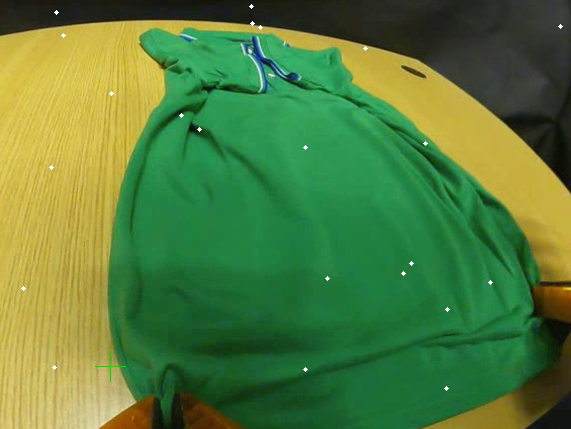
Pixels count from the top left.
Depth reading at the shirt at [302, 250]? 18.0 centimetres
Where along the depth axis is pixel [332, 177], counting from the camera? 23.4 centimetres
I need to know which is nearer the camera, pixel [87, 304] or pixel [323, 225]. Pixel [87, 304]
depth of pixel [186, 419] 9.1 centimetres
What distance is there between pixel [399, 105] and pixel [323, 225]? 30.5 centimetres
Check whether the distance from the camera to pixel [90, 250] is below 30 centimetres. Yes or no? Yes
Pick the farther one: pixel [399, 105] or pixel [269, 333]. Pixel [399, 105]
